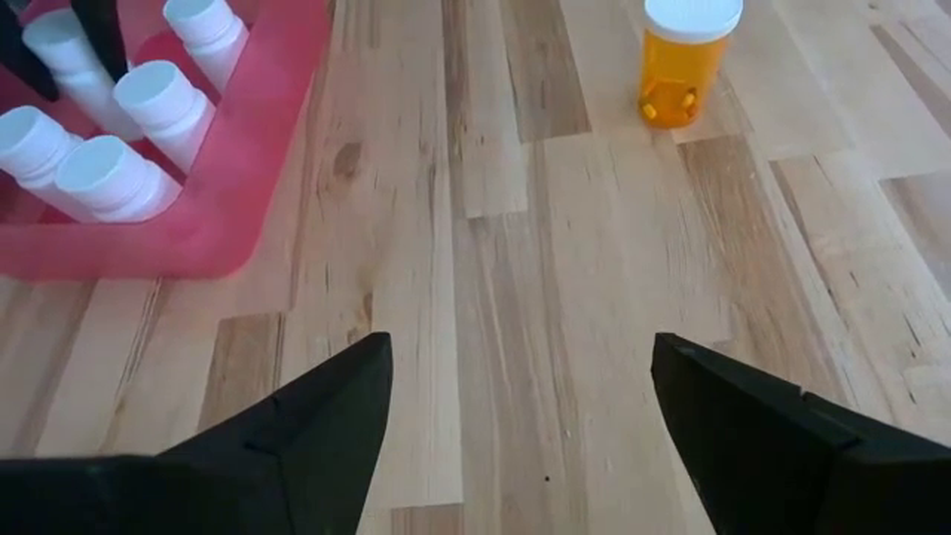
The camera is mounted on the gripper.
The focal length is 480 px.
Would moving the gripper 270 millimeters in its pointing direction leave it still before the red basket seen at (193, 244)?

No.

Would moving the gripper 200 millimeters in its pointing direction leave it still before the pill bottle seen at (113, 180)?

No.

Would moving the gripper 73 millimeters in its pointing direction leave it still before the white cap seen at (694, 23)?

Yes.

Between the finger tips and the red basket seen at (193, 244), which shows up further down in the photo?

The finger tips.

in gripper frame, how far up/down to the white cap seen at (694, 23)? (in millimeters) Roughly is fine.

Up 86 millimeters.

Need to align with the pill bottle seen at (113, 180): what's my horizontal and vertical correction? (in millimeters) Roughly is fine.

Left 189 millimeters, up 15 millimeters.

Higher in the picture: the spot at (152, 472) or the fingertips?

The fingertips.

